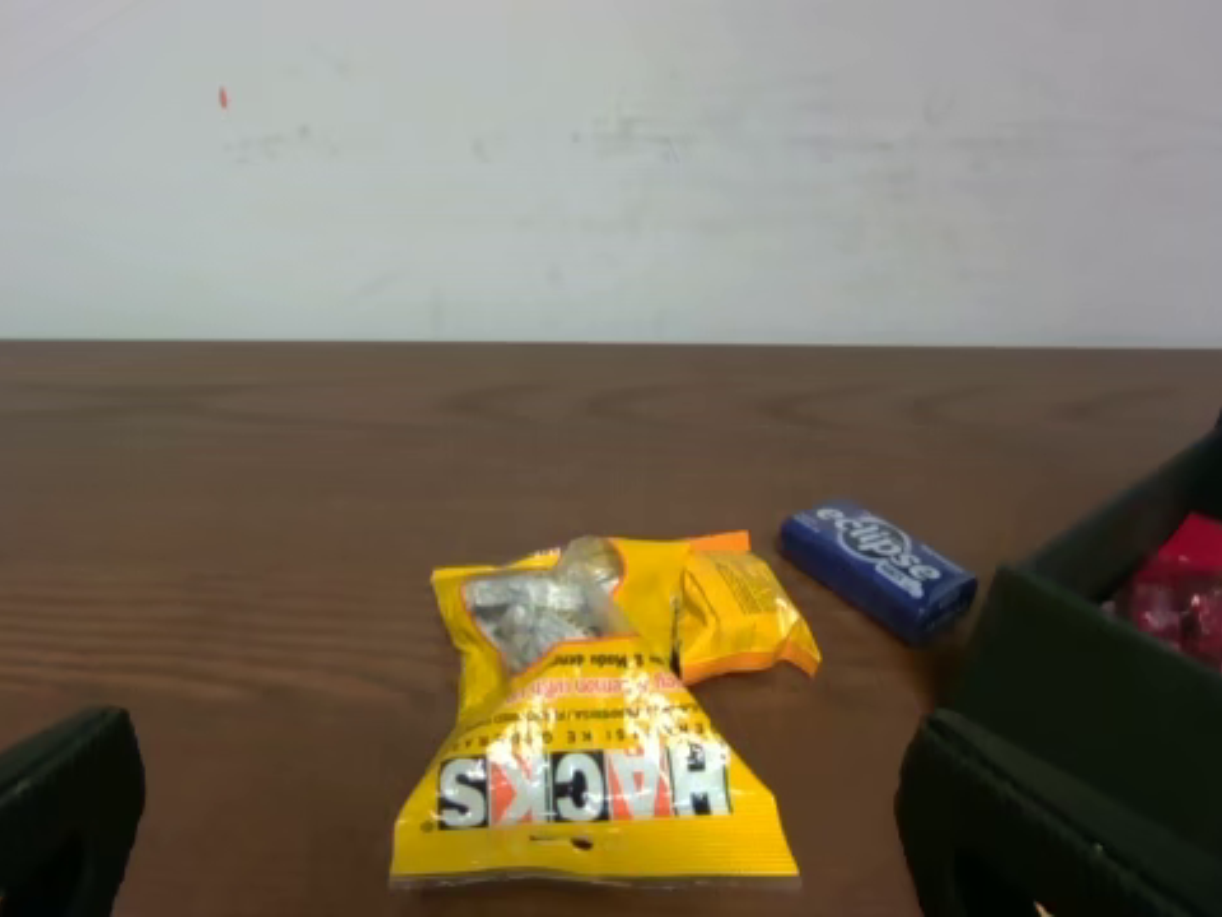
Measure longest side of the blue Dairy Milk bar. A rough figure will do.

around 8cm

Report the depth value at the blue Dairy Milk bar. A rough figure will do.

around 36cm

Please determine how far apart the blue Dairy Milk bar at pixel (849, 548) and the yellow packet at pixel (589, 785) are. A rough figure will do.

around 18cm

